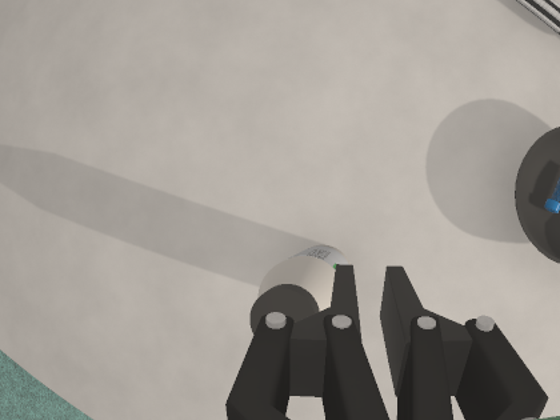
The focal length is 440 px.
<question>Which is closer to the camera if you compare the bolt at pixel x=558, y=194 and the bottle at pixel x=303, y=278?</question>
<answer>bottle</answer>
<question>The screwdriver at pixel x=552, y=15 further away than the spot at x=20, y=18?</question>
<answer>no</answer>
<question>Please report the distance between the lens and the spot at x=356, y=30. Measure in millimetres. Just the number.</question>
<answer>333</answer>
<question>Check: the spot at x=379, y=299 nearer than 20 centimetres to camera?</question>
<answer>no</answer>
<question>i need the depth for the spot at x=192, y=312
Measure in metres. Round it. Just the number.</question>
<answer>0.36</answer>
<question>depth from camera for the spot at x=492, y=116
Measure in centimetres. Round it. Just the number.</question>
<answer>31</answer>
